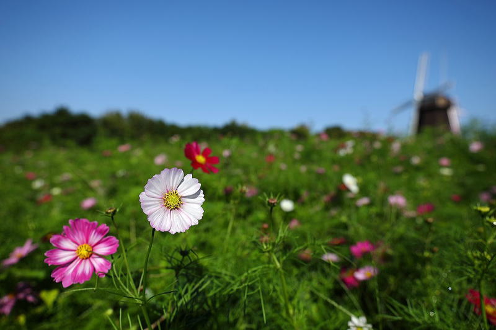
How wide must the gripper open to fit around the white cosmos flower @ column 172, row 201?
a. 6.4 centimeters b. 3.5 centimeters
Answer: a
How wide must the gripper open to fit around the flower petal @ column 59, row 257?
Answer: 1.7 centimeters
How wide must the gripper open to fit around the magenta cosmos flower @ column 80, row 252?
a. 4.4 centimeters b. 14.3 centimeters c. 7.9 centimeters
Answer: c
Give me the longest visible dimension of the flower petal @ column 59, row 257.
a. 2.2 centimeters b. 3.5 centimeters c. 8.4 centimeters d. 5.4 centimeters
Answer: b
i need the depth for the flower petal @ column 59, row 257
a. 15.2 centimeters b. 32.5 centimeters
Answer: b
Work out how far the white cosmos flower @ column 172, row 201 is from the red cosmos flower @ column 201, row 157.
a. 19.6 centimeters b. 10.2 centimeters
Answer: a
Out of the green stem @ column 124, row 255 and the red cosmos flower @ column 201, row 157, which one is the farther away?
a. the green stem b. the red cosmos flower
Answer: b
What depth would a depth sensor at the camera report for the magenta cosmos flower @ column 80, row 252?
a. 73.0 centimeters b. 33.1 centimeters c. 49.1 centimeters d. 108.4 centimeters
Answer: b
